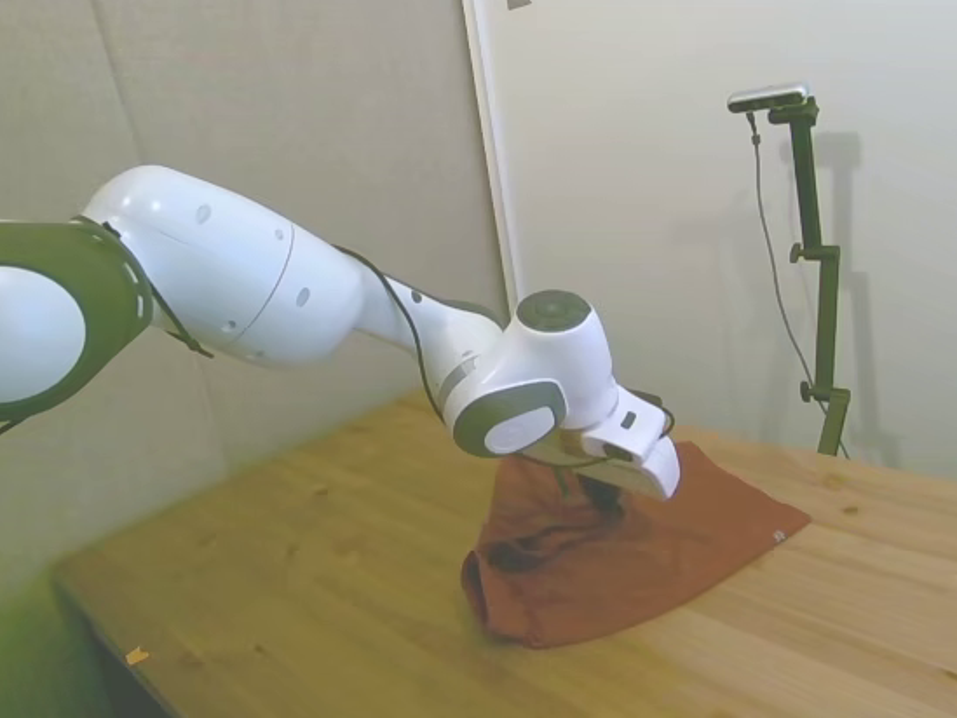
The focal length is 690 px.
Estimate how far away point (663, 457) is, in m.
0.72
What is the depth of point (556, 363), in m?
0.64
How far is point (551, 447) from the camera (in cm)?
79.5
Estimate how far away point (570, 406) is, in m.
0.68
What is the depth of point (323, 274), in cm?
50.6
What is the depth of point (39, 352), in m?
0.35
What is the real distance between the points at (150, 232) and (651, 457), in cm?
49.4
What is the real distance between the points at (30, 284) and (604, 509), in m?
0.65
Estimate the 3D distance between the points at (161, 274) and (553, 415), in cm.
35.2
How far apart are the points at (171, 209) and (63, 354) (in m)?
0.12
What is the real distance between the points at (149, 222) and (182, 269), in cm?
3.4
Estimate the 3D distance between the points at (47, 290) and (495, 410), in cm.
35.9
